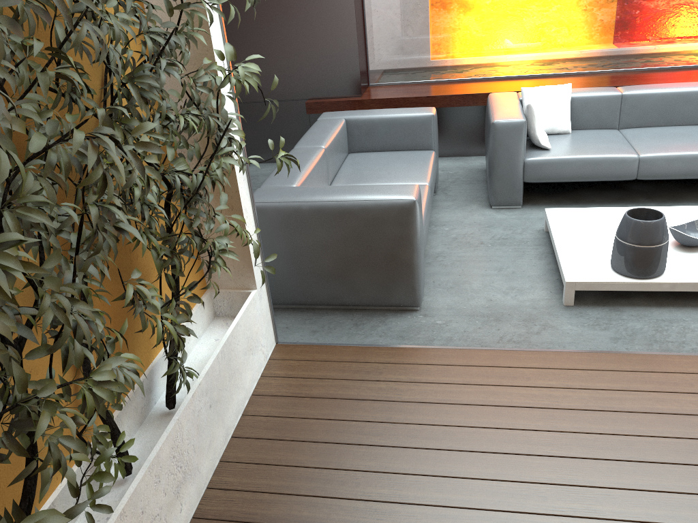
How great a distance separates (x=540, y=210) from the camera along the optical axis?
438cm

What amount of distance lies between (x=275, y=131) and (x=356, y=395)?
12.2 ft

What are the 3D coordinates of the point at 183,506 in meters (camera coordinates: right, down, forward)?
(-0.58, 0.86, 2.12)

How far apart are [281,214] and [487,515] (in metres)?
1.77

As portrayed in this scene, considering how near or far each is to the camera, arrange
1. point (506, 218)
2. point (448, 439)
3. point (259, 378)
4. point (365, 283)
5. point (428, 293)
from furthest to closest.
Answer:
1. point (506, 218)
2. point (428, 293)
3. point (365, 283)
4. point (259, 378)
5. point (448, 439)

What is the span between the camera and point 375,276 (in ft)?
10.6

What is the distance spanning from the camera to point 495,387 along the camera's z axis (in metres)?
2.66

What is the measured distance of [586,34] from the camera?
213 inches

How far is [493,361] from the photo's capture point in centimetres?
283

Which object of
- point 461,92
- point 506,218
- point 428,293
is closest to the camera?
point 428,293

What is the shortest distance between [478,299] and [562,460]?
4.02 feet

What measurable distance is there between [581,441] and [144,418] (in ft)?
5.51

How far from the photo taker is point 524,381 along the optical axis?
269cm

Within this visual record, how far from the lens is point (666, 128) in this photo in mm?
4555

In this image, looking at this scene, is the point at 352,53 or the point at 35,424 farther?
the point at 352,53

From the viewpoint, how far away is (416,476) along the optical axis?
225 centimetres

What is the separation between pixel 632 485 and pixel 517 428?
1.51ft

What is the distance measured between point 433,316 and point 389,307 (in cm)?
25

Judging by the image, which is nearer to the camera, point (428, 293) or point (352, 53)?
point (428, 293)

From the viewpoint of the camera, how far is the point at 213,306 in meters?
2.91

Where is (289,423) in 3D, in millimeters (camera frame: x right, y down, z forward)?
(-254, 690, 2577)

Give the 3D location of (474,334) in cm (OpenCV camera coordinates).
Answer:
(64, 37, 306)

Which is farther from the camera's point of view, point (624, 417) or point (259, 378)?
point (259, 378)
